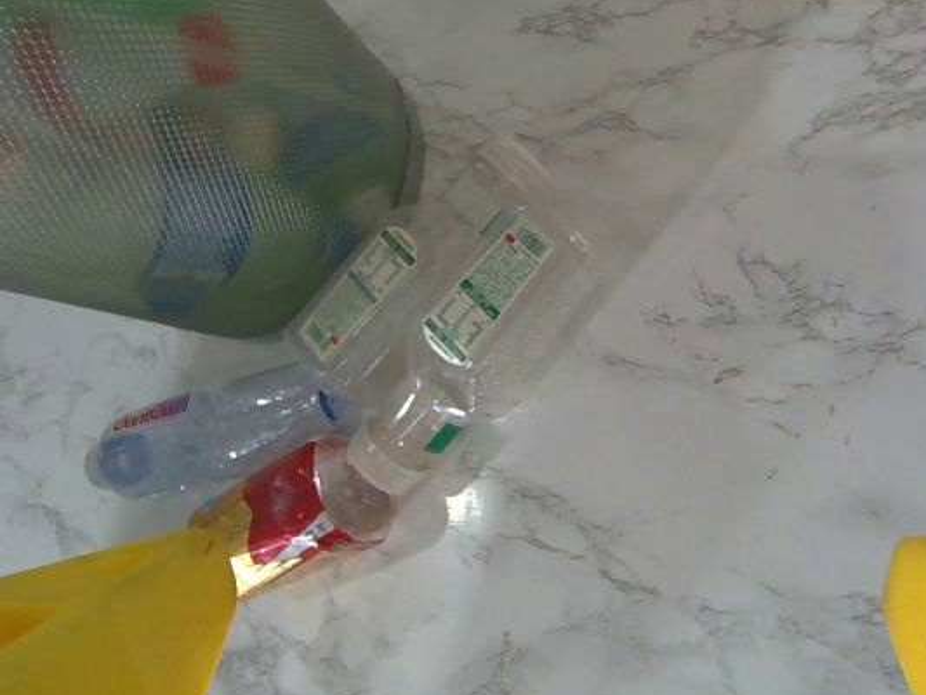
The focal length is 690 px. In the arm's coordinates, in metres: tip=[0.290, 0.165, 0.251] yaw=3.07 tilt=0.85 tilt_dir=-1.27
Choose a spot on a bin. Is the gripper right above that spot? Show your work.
Bin: pixel (172, 110)
Spot straight below the gripper: (763, 558)
Offset right in the image ~ -0.193 m
Offset up in the image ~ 0.167 m
Image right, in the arm's axes = (cos(yaw), sin(yaw)) = (cos(3.07), sin(3.07)) = (-0.997, 0.072)
Image up, in the arm's axes = (-sin(yaw), cos(yaw)) = (-0.072, -0.997)
Move = offset right * image right + offset up * image up = -0.193 * (-0.997, 0.072) + 0.167 * (-0.072, -0.997) = (0.180, -0.180) m
Goal = tip + move = (0.290, 0.165) + (0.180, -0.180) = (0.470, -0.015) m
Distance to move = sqrt(0.180**2 + (-0.180)**2) = 0.255 m
Lined up (within 0.02 m)? 0.255 >= 0.02, so no
